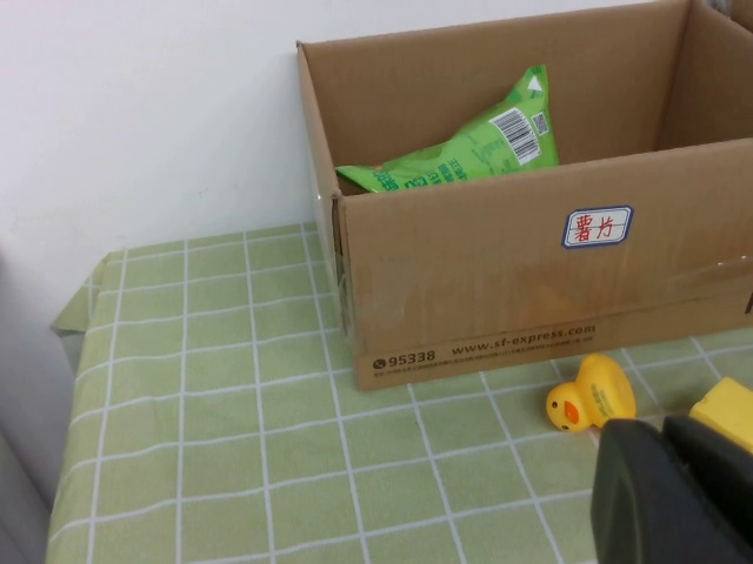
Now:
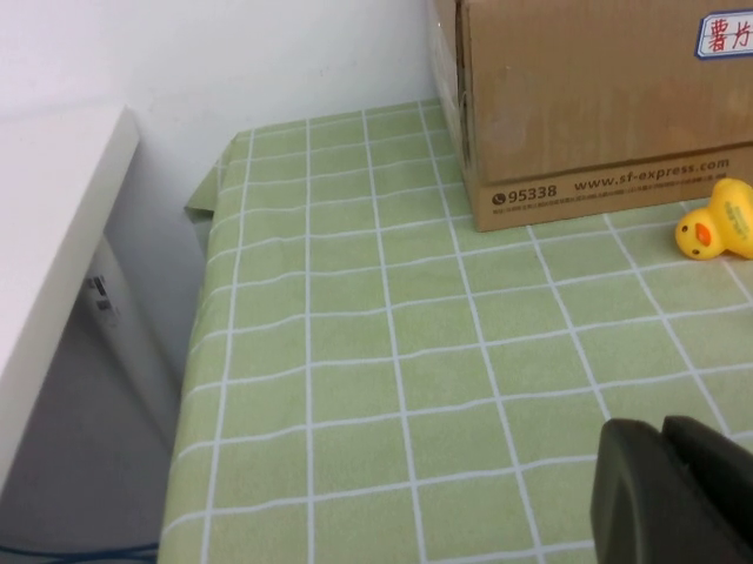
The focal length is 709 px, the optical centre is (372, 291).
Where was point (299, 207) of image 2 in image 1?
[174, 354]
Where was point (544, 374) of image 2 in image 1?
out of view
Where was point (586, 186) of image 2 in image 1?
[463, 350]
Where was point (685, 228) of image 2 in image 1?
[555, 404]
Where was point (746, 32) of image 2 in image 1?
[609, 225]
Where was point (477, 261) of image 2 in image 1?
[358, 427]
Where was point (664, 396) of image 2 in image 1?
out of view
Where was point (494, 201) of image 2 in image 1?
[375, 366]
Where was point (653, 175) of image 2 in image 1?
[525, 340]
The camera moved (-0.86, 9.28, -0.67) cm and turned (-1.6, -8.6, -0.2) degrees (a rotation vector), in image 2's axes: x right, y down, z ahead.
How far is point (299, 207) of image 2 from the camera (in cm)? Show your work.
Match in image 1: (174, 354)
Lens distortion: small
Corrected for the turn = (174, 354) rotated by (1.6, 8.6, 0.2) degrees = (285, 332)
Parallax in y = 332 - 207 = 125 px
Pixels from centre = 332 - 291 = 41 px
Depth = (focal length * move down - pixels from centre * move ahead) / parallax = (709 * 9.28 - 41 * (-0.67)) / 125 = (6579.52 - (-27.47)) / 125 = 6606.99 / 125 = 52.9 cm
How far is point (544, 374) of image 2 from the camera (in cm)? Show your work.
Match in image 1: out of view, so can't triangulate
Depth by eye ≈ 37.5 cm
